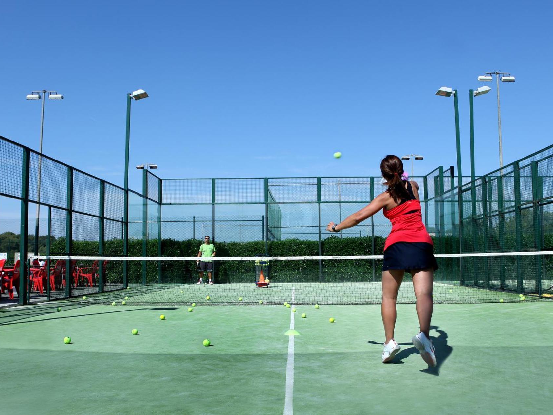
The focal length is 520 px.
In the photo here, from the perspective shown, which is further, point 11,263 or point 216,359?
point 11,263

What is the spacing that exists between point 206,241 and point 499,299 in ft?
34.7

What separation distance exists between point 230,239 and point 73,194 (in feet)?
26.9

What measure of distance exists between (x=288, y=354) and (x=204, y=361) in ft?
2.73

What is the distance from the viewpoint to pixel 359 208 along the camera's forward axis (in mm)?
19610

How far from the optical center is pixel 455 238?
16832 mm

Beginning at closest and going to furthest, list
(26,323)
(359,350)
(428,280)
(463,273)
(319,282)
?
(428,280), (359,350), (26,323), (463,273), (319,282)

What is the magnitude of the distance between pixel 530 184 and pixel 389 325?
352 inches

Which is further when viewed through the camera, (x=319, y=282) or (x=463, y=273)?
(x=319, y=282)

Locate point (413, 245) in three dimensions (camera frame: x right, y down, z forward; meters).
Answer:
(1.15, 0.32, 4.36)

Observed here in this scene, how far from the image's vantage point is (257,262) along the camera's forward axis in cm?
1622

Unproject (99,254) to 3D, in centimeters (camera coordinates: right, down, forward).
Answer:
(-476, 125, 1422)

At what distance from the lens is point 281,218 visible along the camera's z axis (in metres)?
20.3

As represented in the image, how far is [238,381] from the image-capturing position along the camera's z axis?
13.5 feet

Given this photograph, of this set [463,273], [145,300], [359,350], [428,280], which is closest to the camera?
[428,280]

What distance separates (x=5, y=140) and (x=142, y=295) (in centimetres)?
548

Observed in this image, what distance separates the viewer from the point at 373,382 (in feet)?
13.1

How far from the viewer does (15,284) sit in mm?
15193

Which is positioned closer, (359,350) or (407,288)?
(359,350)

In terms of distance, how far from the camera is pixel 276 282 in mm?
20010

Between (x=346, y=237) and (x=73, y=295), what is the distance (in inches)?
416

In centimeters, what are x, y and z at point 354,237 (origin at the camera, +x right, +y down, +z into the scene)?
(306, 116, 2028)

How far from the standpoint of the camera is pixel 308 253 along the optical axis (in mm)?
20126
